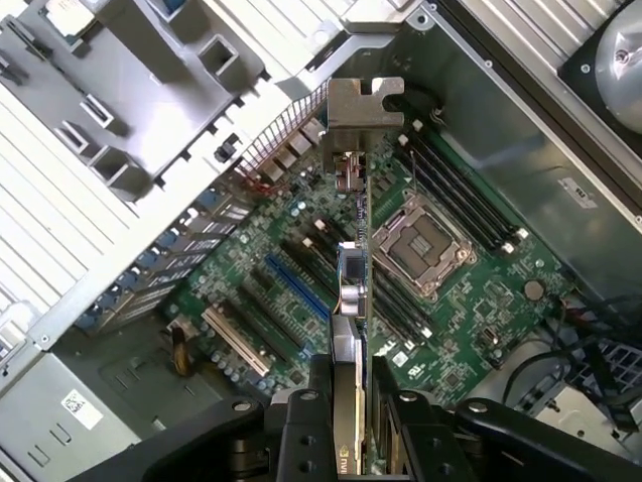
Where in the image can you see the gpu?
[353,286]

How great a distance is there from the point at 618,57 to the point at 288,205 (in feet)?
1.16

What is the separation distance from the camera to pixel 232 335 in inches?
15.22

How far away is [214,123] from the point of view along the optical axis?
1.368 feet

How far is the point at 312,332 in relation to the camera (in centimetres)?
39.9

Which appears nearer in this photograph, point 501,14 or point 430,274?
point 430,274

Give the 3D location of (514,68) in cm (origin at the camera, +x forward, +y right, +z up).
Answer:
(24.8, 12.1, 10.8)

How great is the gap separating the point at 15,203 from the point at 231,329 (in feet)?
0.88

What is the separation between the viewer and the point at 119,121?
0.40m

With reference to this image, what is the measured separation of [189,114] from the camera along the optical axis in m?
0.41

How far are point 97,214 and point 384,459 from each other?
16.04 inches

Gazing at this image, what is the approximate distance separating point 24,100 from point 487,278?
51.1 centimetres

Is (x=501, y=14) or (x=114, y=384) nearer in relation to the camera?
(x=114, y=384)

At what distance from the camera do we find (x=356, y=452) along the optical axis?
0.466 feet

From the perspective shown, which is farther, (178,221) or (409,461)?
(178,221)

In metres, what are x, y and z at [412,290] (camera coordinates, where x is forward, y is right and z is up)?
(0.399, 0.092, -0.050)

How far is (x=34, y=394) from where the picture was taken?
0.25 metres

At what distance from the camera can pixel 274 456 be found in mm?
104
